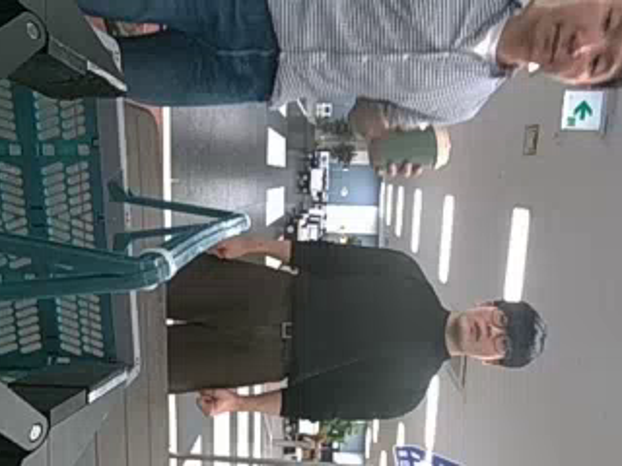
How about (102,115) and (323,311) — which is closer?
(102,115)

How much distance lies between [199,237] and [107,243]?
18.6 centimetres

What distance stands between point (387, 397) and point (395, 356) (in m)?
0.114

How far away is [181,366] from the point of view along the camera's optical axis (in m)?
1.127

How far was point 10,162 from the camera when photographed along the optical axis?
38.5cm

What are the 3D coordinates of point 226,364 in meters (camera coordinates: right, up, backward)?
(-0.226, -0.353, -1.133)

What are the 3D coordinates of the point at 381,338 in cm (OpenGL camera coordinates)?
(19.3, -28.9, -114.0)

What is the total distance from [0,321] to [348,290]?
890 mm

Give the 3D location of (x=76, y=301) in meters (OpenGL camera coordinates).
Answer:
(-0.218, -0.064, -0.396)

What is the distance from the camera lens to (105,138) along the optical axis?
0.368m

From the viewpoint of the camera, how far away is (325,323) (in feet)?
3.775

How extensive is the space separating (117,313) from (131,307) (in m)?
0.014

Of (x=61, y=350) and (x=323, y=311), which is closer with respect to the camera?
(x=61, y=350)

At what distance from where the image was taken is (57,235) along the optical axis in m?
0.387

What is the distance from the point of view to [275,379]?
3.826 ft

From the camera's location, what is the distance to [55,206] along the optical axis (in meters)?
0.384

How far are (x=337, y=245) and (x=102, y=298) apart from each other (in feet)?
3.112

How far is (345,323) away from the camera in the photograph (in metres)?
1.151

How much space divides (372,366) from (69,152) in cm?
95.3

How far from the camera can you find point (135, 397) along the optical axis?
2.392 ft
